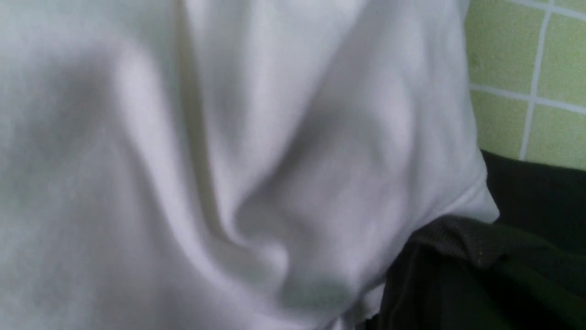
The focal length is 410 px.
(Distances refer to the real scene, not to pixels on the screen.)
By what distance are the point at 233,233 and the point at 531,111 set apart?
13.8cm

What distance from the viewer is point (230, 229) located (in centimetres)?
10.3

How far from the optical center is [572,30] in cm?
17.3

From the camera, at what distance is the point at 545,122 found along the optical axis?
173mm

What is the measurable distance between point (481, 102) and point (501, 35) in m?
0.029

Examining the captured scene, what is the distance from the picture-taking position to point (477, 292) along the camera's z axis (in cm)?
9.2

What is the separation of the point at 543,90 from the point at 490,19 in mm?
37

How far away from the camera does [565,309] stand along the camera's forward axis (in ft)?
0.268

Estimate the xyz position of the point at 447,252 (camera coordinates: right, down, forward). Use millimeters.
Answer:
(38, 21, 104)

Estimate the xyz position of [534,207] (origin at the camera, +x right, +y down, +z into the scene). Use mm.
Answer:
(97, 15, 169)

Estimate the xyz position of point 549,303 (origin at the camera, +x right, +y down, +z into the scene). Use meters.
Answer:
(0.052, 0.027, 0.084)

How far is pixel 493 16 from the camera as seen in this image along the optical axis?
0.550ft

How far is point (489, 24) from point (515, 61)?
0.061 ft

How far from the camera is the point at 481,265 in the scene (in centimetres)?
9.5

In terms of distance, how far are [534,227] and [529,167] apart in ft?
0.080

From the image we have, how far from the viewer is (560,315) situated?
3.22 inches

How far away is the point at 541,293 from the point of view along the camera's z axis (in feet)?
0.282
